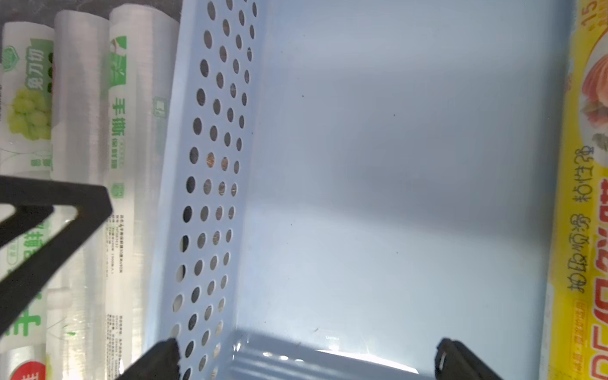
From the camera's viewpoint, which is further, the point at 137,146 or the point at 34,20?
the point at 34,20

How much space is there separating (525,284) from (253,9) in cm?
24.1

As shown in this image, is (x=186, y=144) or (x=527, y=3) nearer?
(x=186, y=144)

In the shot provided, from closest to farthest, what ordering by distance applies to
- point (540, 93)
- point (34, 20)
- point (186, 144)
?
1. point (186, 144)
2. point (540, 93)
3. point (34, 20)

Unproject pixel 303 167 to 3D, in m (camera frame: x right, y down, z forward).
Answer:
(-0.001, -0.015, 0.209)

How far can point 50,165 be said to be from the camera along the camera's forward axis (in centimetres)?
20.8

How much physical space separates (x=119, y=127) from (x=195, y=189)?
7.8cm

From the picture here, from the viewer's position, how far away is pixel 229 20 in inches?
6.92

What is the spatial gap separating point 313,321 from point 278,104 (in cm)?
14.8

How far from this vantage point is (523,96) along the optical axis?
0.594ft

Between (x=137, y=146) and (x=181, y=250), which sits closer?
(x=181, y=250)

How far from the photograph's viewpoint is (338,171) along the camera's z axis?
0.666 ft

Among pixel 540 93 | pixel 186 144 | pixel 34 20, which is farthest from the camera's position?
pixel 34 20

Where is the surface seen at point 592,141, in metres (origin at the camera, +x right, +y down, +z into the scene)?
(0.146, -0.023, 0.148)

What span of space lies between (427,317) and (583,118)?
134 millimetres

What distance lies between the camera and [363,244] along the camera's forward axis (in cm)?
19.7

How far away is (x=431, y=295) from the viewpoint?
0.611 feet

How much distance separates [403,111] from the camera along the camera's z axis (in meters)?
0.20

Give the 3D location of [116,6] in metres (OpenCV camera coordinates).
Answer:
(-0.164, -0.149, 0.256)

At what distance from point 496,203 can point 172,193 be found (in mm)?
189

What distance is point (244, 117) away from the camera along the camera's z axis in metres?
0.20

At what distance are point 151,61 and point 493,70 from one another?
21.9 cm

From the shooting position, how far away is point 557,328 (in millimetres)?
156
